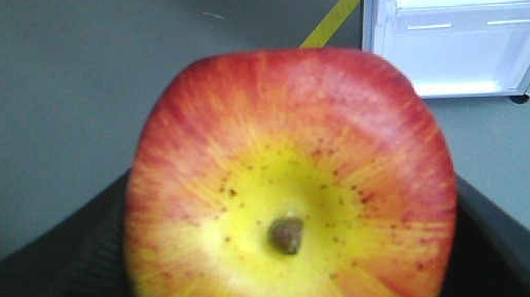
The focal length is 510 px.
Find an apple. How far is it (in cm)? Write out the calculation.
Position in the image: (290, 210)
Opposite edges: (127, 196), (455, 196)
Size in pixels = 455 − 127 = 328 px
Actual size ≈ 6.2 cm
Distance = focal length × actual size ÷ size in pixels = 510 × 6.2 ÷ 328 = 9.6 cm
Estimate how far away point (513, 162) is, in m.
1.17
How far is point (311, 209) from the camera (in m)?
0.10
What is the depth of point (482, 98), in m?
1.27
